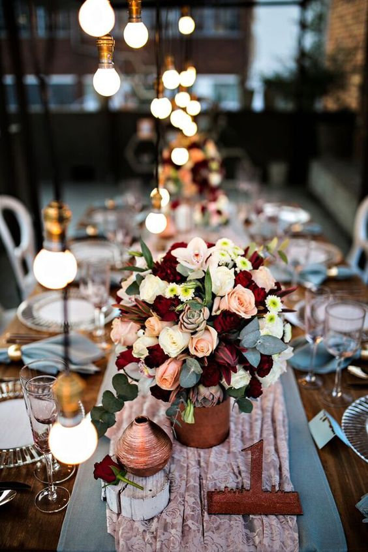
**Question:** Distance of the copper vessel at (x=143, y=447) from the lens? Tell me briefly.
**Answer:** About 4.3 ft.

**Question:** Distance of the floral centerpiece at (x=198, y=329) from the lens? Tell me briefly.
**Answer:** About 4.5 ft.

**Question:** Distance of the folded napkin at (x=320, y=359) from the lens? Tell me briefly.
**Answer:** About 5.8 ft.

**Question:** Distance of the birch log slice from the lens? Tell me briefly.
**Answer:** About 4.3 ft.

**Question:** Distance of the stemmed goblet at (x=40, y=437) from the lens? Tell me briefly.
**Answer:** About 4.5 ft.

